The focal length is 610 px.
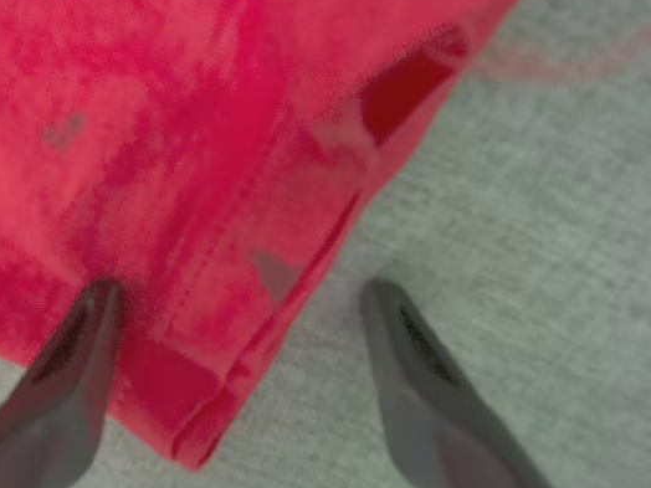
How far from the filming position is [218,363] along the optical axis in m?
0.100

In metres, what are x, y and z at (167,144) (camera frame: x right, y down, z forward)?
(-0.023, -0.015, 0.088)

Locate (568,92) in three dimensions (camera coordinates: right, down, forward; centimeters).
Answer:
(3.3, -2.1, 9.1)

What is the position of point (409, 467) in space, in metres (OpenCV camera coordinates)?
(0.011, 0.031, 0.086)

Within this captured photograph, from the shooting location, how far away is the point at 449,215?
3.79 inches

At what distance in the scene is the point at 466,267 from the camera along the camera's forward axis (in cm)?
9.9

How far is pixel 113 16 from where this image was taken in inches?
3.22

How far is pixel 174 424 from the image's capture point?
0.334 feet

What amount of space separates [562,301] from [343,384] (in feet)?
0.122

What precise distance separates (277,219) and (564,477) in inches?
2.80

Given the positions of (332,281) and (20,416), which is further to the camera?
(332,281)

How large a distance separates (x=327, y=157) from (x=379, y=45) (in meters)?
0.016

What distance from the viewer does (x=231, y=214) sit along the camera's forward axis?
9.1cm

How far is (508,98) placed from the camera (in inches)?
3.58

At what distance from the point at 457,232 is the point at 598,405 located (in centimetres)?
4.1

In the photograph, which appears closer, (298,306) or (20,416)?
(20,416)

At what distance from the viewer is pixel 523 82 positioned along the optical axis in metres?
0.090

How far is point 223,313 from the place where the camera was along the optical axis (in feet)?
0.317

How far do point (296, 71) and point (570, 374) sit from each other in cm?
6.7

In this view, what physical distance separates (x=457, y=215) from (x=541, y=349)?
0.028 meters

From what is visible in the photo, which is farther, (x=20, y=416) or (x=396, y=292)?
(x=396, y=292)
